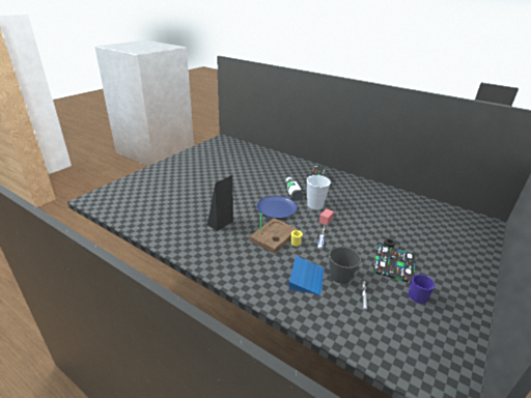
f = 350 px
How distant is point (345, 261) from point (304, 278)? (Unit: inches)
5.6 in
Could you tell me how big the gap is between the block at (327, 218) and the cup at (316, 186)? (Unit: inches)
1.8 in
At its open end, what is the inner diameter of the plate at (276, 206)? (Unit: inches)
5.8 in
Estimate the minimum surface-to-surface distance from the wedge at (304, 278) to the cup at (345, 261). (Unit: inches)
0.7 in
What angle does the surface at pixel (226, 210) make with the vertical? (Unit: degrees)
0°
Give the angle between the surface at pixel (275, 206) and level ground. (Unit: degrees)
0°
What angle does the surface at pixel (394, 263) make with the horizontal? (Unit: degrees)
5°
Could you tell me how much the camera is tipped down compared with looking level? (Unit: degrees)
32°
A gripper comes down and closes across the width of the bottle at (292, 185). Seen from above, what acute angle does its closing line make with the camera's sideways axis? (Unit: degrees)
13°
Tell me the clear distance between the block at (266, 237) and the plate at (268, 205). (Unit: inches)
0.5 in
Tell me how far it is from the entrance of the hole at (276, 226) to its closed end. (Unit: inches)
0.2 in
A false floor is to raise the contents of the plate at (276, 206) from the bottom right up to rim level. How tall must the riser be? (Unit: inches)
0.4 in
